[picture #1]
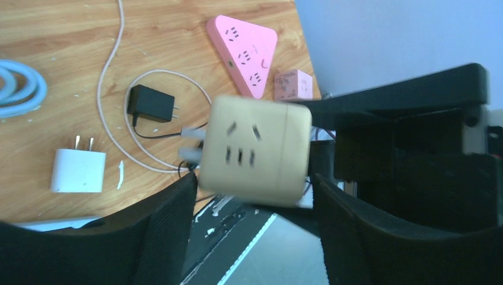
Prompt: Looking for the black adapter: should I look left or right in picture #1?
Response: Left

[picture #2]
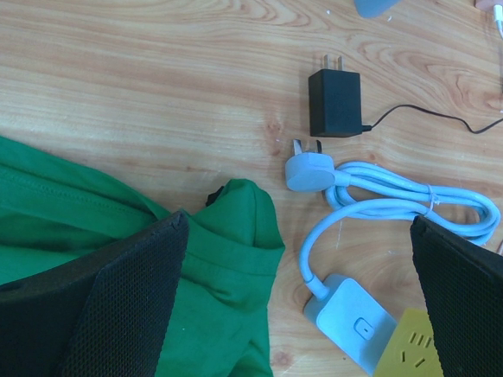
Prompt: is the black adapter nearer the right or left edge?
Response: Right

